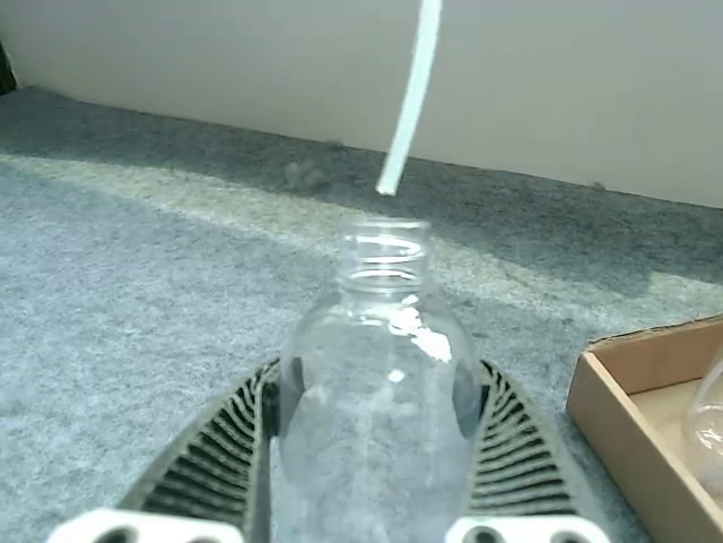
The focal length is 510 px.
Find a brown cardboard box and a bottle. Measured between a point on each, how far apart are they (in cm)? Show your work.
Brown cardboard box: at (636, 379), depth: about 25.2 cm
Bottle: at (380, 390), depth: about 11.9 cm
Offset in the image plane: about 13.0 cm
Depth offset = 25.2 - 11.9 = 13.3 cm
Total distance = sqrt(offset in the image plane^2 + depth offset^2) = sqrt(13.0^2 + 13.3^2) = 18.6 cm
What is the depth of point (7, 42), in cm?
63.5
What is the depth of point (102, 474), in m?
0.229
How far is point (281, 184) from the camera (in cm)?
45.2
